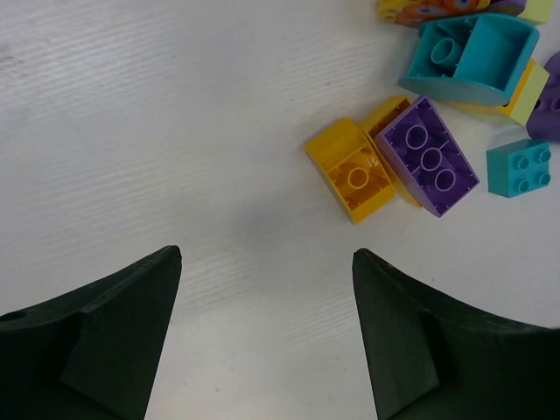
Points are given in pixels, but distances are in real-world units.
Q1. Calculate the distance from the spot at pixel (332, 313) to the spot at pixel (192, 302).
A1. Just about 10.2 cm.

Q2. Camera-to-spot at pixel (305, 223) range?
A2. About 22.7 cm.

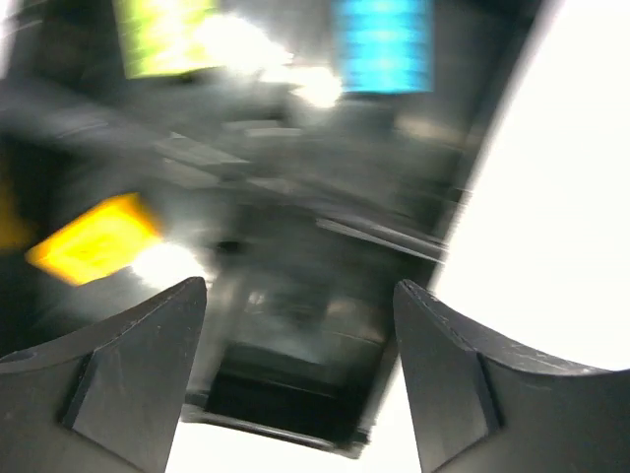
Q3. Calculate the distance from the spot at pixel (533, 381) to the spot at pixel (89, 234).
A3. Just about 24.9 cm.

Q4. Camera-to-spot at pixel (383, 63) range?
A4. About 23.3 cm.

